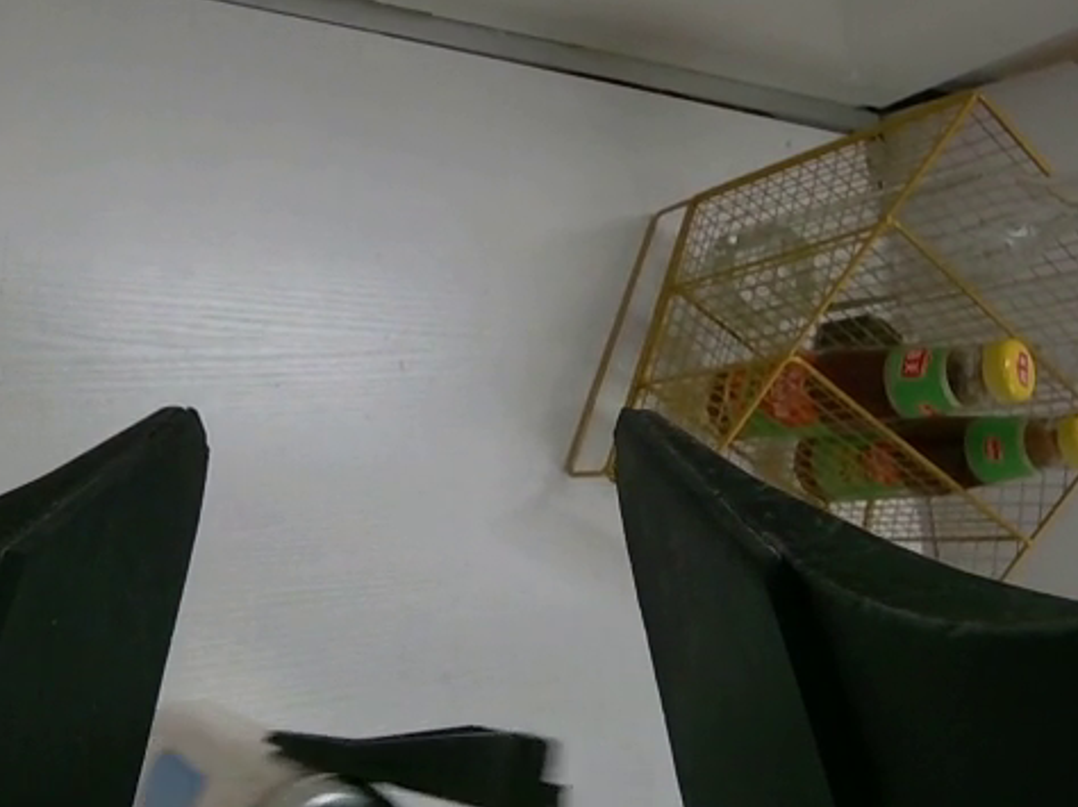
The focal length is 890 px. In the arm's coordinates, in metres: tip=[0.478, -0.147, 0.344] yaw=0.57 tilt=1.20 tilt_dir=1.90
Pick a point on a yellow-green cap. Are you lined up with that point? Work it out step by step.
Yellow-green cap: pixel (1010, 373)
Spot straight below the gripper: (73, 508)
Gap right in the picture ≈ 0.408 m
Gap up in the picture ≈ 0.064 m
Picture right, in the arm's axes = (cos(yaw), sin(yaw)) = (cos(0.57), sin(0.57)) = (0.842, 0.540)
Picture up, in the arm's axes = (-sin(yaw), cos(yaw)) = (-0.540, 0.842)
Move = gap right * picture right + gap up * picture up = 0.408 * (0.842, 0.540) + 0.064 * (-0.540, 0.842) = (0.309, 0.274) m
Target = tip + move = (0.478, -0.147) + (0.309, 0.274) = (0.787, 0.127) m
Distance to move = sqrt(0.309^2 + 0.274^2) = 0.413 m
Lined up (within 0.02 m)? 0.413 >= 0.02, so no
